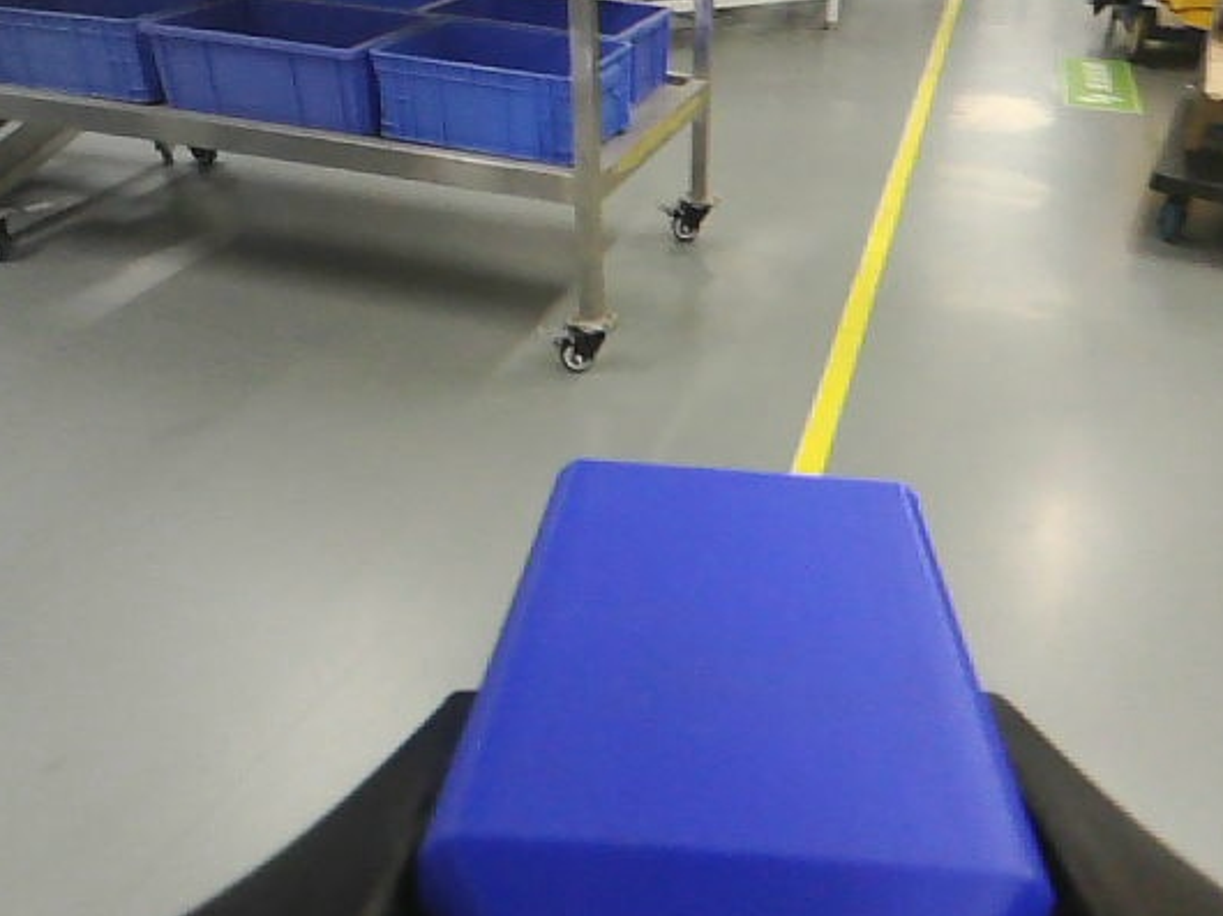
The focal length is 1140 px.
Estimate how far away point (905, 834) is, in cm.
8.6
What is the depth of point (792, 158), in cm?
336.9
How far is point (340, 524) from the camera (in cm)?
180.7
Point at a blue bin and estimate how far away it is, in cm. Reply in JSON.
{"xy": [725, 642], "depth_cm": 11.2}
